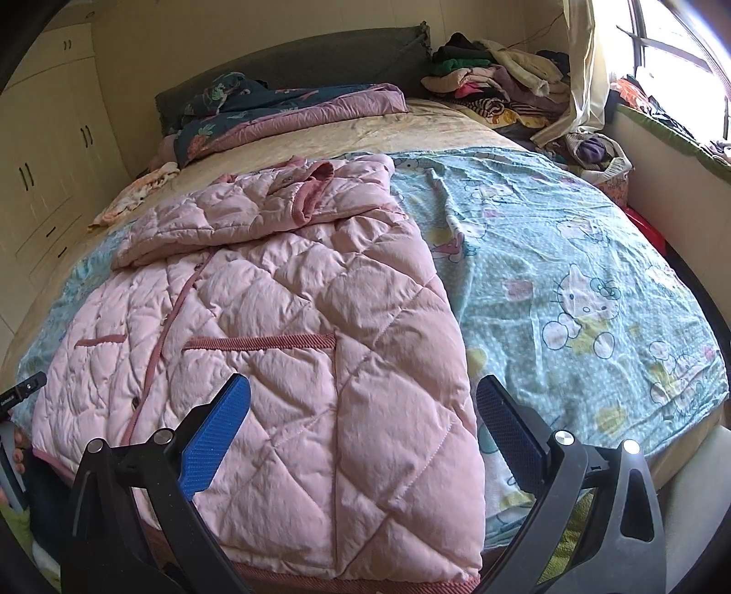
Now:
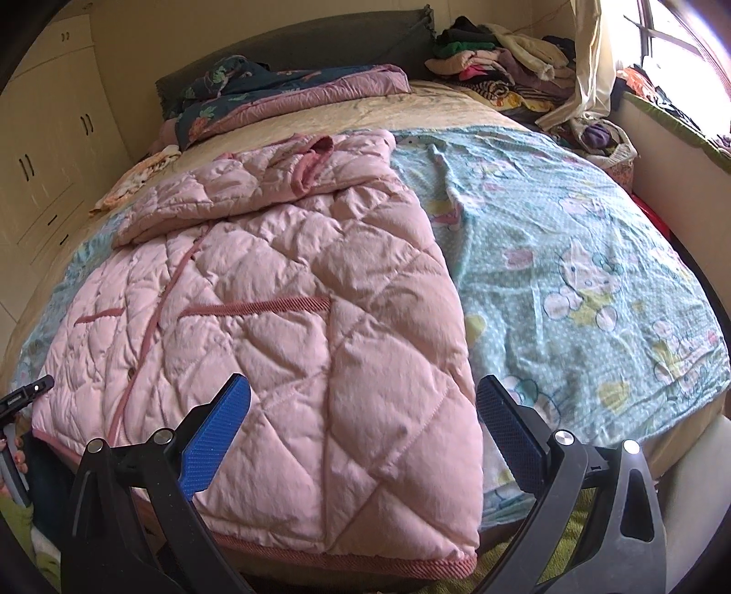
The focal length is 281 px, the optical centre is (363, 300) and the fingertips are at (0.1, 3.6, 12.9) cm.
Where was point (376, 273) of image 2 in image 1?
[380, 311]
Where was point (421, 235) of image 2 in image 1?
[423, 269]
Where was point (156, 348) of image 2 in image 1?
[160, 379]
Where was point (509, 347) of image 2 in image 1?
[509, 379]
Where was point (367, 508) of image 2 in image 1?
[377, 537]
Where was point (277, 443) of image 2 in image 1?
[288, 479]
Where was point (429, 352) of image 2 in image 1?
[433, 389]
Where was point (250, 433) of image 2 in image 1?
[260, 468]
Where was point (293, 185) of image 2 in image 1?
[295, 214]
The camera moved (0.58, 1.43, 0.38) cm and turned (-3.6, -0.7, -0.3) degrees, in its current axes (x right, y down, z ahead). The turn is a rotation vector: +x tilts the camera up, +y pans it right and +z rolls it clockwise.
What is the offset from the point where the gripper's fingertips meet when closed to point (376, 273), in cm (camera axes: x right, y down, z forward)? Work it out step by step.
Match in image 1: (380, 311)
Lens distortion: small
With the camera's turn undone = (380, 311) rotated by (3.6, 0.7, 0.3) degrees = (383, 293)
Parallax in y = 293 - 273 = 20 px
Pixels from centre = 293 - 300 = -7 px
Depth = (focal length * move down - pixels from centre * move ahead) / parallax = (281 * 1.43 - (-7) * 0.38) / 20 = (401.83 - (-2.66)) / 20 = 404.49 / 20 = 20.2 cm
Right of the camera = (x - centre x) * depth / focal length = (376 - 363) * 20.2 / 281 = 0.9 cm
Down from the camera = (y - centre y) * depth / focal length = (273 - 300) * 20.2 / 281 = -1.9 cm
Offset = (right, down, depth) - fingertips = (0.9, -1.9, 20.2) - (0.1, 3.6, 12.9) = (0.8, -5.5, 7.3) cm
Is that point where the fingertips would close? no
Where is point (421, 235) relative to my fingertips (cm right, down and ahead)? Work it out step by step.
Match in image 1: (423, 269)
Lens distortion: too large to triangulate
Depth ~ 22.7 cm
Right of the camera ~ 4.8 cm
Down from the camera ~ -5.4 cm
Offset = (right, down, depth) - fingertips = (4.8, -5.4, 22.7) - (0.1, 3.6, 12.9) = (4.7, -9.0, 9.8) cm
Is that point where the fingertips would close? no
